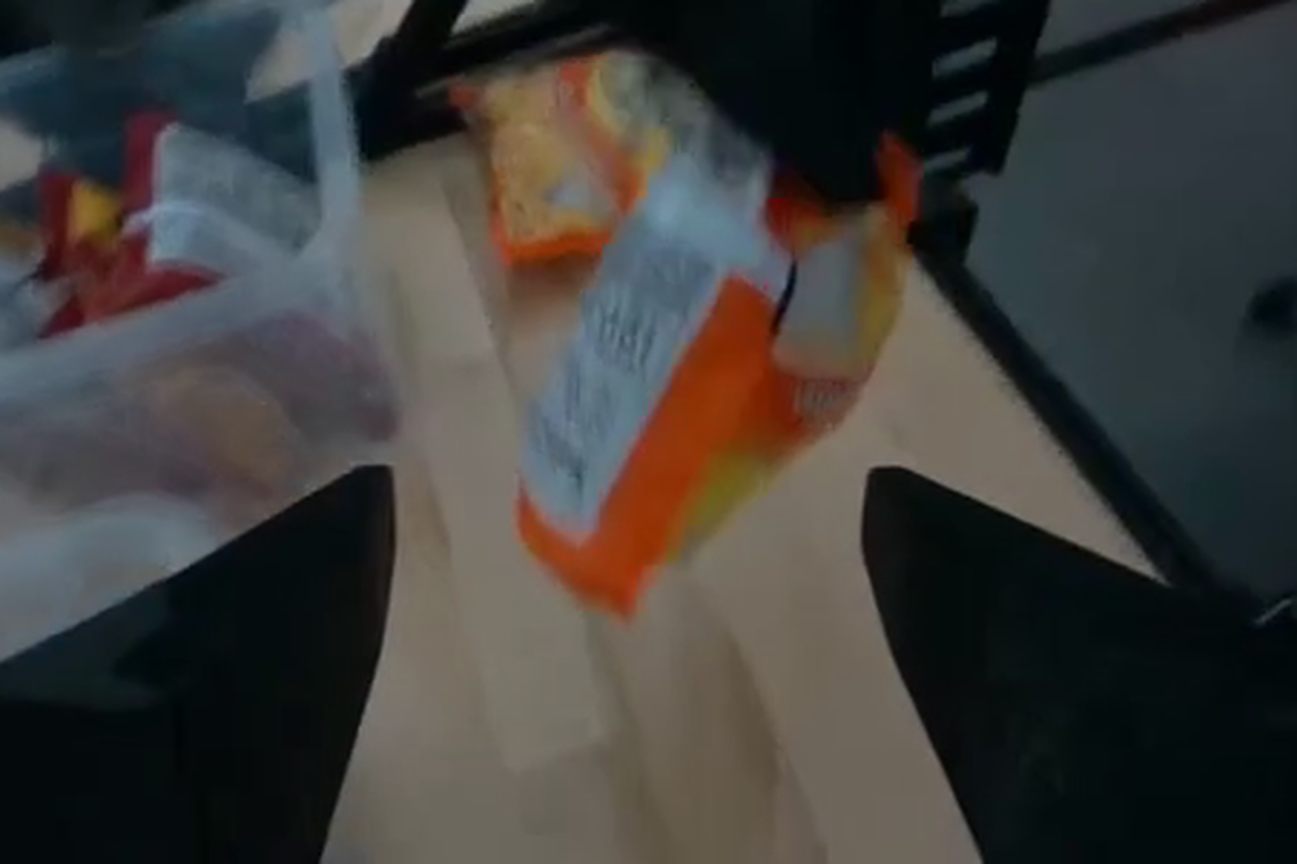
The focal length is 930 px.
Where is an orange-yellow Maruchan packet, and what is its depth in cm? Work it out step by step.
Location: (687, 400)
Edges: (593, 601), (794, 198)
Span in the image = √((794 − 593)² + (601 − 198)²) = 450 px
Real span ≈ 8.1 cm
Depth = focal length × real span / span in the image = 930 × 8.1 / 450 = 16.7 cm
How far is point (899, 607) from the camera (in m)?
0.097
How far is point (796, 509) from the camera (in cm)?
37.3
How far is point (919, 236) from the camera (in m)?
0.447
